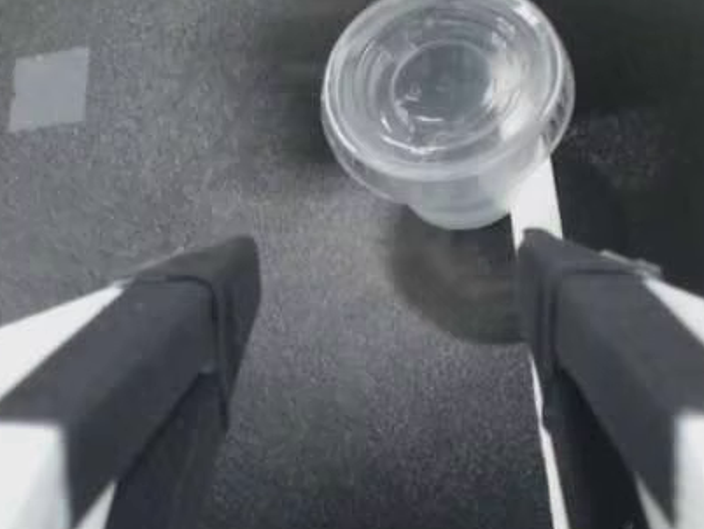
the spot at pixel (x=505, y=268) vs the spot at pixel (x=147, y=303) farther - the spot at pixel (x=505, y=268)
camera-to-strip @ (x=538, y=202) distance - 8.6 inches
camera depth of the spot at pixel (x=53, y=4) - 10.6 inches
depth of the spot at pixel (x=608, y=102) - 8.9 inches
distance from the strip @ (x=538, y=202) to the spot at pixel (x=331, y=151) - 1.8 inches
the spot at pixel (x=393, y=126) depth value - 7.6 inches
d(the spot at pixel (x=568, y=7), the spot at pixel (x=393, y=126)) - 2.8 inches
